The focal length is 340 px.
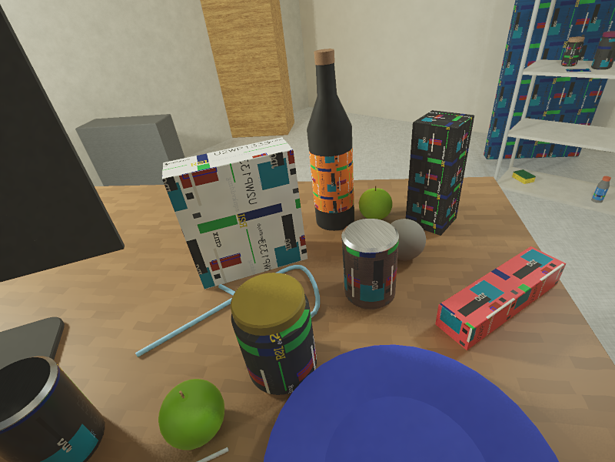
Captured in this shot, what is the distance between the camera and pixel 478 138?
2.49 meters

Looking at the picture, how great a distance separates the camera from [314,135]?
55.0cm

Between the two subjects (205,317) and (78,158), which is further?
(205,317)

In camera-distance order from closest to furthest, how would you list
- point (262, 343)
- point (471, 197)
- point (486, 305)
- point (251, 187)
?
point (262, 343) → point (486, 305) → point (251, 187) → point (471, 197)

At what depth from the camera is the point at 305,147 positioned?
8.865 ft

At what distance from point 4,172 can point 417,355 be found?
0.47 m

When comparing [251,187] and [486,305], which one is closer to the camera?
[486,305]

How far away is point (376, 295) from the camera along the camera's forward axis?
459mm

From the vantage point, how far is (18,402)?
295mm

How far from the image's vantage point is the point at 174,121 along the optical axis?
2631 mm

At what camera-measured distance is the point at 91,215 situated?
379mm

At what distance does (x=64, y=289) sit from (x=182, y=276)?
0.679ft

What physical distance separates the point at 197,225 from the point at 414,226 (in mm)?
324

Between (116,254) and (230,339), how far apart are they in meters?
0.34

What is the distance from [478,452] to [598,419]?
130 millimetres

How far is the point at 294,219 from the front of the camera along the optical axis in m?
0.53

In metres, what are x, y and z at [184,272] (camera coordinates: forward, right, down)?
(0.591, -0.213, 0.071)

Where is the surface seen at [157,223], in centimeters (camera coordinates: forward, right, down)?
(73.5, -32.3, -1.6)

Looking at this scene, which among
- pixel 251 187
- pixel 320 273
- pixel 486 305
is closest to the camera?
pixel 486 305

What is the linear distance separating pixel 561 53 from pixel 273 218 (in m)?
2.13

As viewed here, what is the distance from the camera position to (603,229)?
1.53 metres

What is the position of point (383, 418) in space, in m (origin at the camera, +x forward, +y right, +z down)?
(0.355, 0.080, 0.195)

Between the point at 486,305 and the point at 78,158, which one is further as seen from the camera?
the point at 486,305
